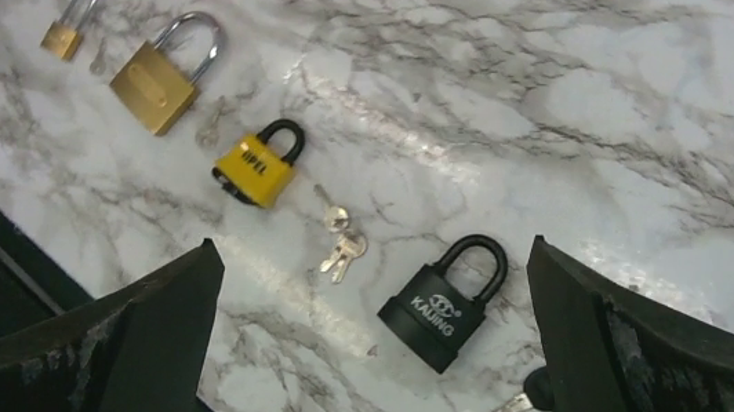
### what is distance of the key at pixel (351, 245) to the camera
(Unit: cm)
Roughly 38.9 cm

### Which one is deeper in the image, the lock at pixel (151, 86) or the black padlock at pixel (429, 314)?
The lock

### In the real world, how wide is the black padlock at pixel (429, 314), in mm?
Roughly 51 mm

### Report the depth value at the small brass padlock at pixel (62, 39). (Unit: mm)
Roughly 466 mm

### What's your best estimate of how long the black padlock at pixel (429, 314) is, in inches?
Roughly 3.5 in

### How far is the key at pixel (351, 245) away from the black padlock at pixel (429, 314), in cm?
Roughly 8.0 cm

